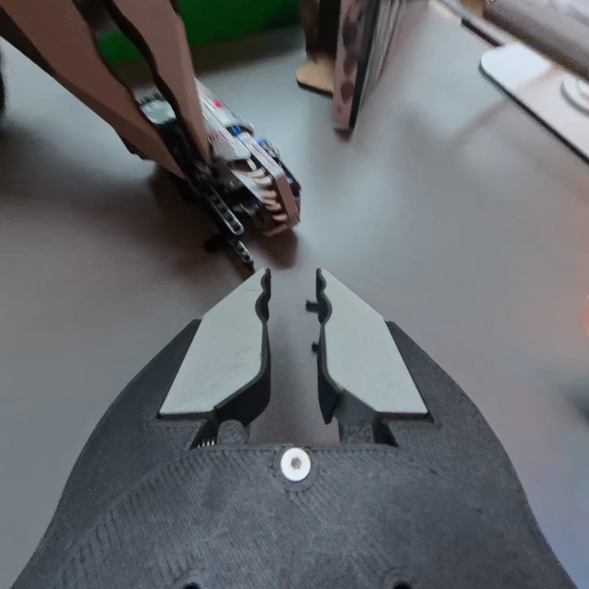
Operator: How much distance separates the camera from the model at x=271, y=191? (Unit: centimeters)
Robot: 15.8
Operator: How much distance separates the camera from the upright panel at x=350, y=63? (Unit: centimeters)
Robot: 20.5
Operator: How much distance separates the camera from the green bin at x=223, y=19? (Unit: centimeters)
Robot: 29.2
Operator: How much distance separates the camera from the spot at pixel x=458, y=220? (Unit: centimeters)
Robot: 21.0
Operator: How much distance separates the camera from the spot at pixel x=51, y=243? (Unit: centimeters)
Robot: 19.9
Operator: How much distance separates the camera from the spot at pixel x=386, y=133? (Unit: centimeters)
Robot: 25.0
